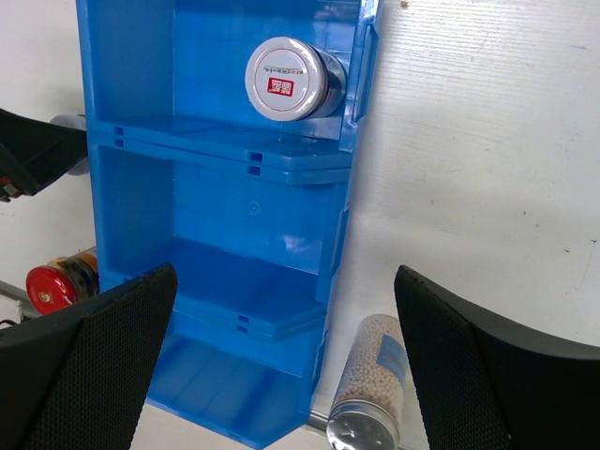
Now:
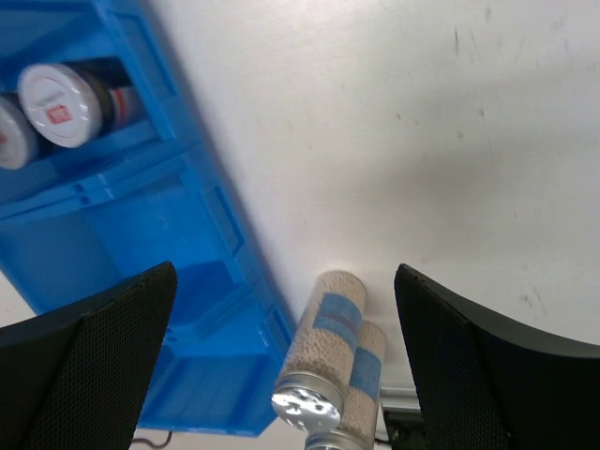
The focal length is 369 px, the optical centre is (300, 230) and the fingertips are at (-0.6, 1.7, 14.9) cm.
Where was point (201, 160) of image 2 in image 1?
[352, 179]
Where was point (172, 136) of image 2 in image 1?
[350, 151]
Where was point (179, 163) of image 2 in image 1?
[346, 177]
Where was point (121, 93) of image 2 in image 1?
[331, 92]
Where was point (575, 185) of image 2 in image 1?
out of view
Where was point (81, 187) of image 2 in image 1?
[261, 157]
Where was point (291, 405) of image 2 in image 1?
[349, 430]
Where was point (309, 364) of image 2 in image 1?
[374, 397]
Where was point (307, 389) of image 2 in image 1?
[373, 419]
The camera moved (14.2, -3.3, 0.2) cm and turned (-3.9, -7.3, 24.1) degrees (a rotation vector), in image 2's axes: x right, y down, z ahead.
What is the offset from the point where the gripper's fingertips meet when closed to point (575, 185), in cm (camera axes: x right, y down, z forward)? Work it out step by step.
Same point in image 1: out of view, so can't triangulate
Estimated depth ~ 28.8 cm
Right of the camera ~ 21.8 cm
Down from the camera ~ -3.6 cm
From the fingertips = (right, down, depth) - fingertips = (21.8, -3.6, 28.8) - (-0.6, 1.7, 14.9) = (22.4, -5.3, 13.9) cm
If I closed now, would that point be between the fingertips? no
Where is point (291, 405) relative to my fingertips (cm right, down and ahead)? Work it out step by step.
Same point in image 1: (349, 430)
Lens distortion: small
Without the rotation = (349, 430) rotated by (3.9, 7.3, -24.1) degrees = (468, 359)
Disparity in x = 468 - 291 = 177 px
Pixels from centre = 468 - 300 = 168 px
Depth = (focal length * move right - pixels from centre * move ahead) / disparity = (369 * 14.2 - 168 * 0.2) / 177 = (5239.8 - 33.6) / 177 = 5206.2 / 177 = 29.4 cm
Right of the camera ~ -0.7 cm
Down from the camera ~ 14.1 cm
From the fingertips = (right, down, depth) - fingertips = (-0.7, 14.1, 29.4) - (-0.6, 1.7, 14.9) = (-0.1, 12.4, 14.5) cm
If I closed now, would that point be between the fingertips? no
